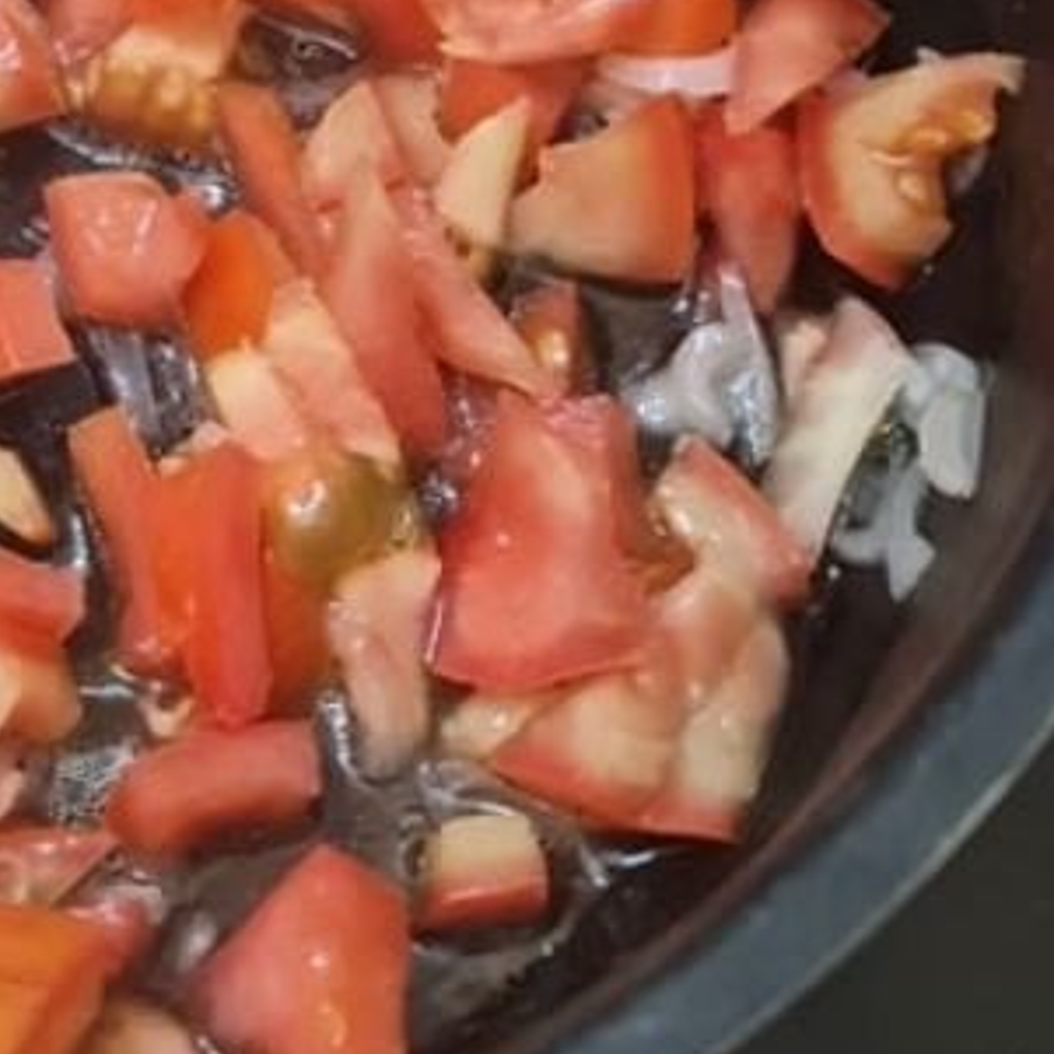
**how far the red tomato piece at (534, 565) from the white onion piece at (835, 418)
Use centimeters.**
3.5

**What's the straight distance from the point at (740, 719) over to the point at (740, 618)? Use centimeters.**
1.0

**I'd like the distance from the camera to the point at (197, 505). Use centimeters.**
44.9

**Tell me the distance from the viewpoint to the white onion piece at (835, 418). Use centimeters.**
45.9

